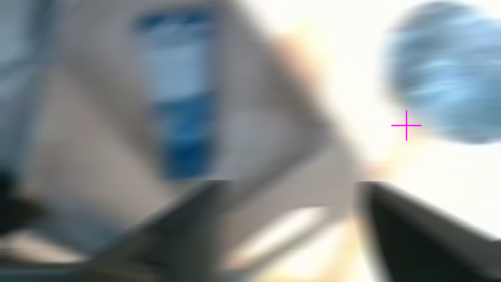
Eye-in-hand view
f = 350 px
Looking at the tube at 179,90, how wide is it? About 4.0cm.
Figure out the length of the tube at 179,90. About 10.8cm.
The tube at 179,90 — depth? About 21.6cm.
